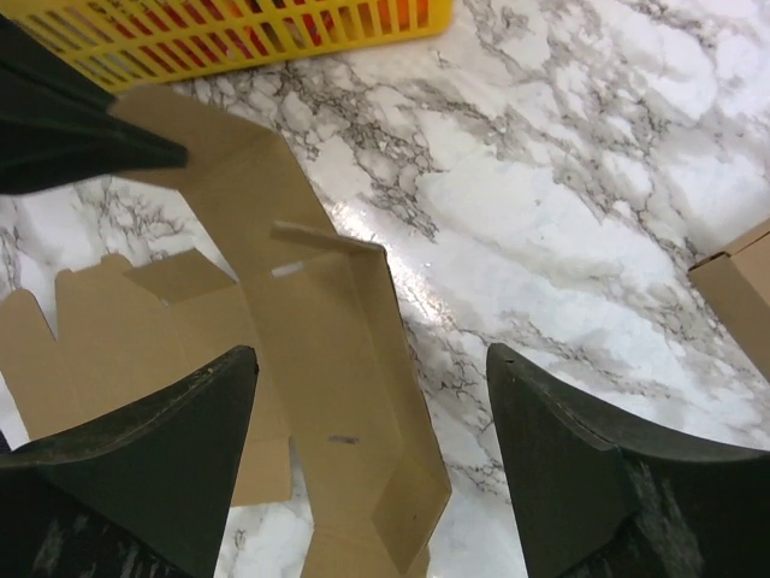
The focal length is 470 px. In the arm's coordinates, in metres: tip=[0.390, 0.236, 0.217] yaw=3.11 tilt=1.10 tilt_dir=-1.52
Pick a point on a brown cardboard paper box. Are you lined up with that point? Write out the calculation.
Brown cardboard paper box: at (321, 322)
Spot straight below the gripper: (423, 378)
Error right in the image ≈ -0.047 m
Error up in the image ≈ 0.028 m
Image right, in the arm's axes = (cos(yaw), sin(yaw)) = (cos(3.11), sin(3.11)) = (-1.000, 0.032)
Image up, in the arm's axes = (-sin(yaw), cos(yaw)) = (-0.032, -1.000)
Move = error right × image right + error up × image up = -0.047 × (-1.000, 0.032) + 0.028 × (-0.032, -1.000) = (0.046, -0.030) m
Goal = tip + move = (0.390, 0.236) + (0.046, -0.030) = (0.436, 0.206) m
Length of the move = √(0.046² + (-0.030)²) = 0.055 m
Lined up (within 0.02 m)? 0.055 ≥ 0.02, so no
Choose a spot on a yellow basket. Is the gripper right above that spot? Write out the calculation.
Yellow basket: at (124, 42)
Spot straight below the gripper: (423, 378)
Error right in the image ≈ -0.218 m
Error up in the image ≈ 0.253 m
Image right, in the arm's axes = (cos(yaw), sin(yaw)) = (cos(3.11), sin(3.11)) = (-1.000, 0.032)
Image up, in the arm's axes = (-sin(yaw), cos(yaw)) = (-0.032, -1.000)
Move = error right × image right + error up × image up = -0.218 × (-1.000, 0.032) + 0.253 × (-0.032, -1.000) = (0.210, -0.260) m
Goal = tip + move = (0.390, 0.236) + (0.210, -0.260) = (0.600, -0.024) m
Length of the move = √(0.210² + (-0.260)²) = 0.334 m
Lined up (within 0.02 m)? 0.334 ≥ 0.02, so no
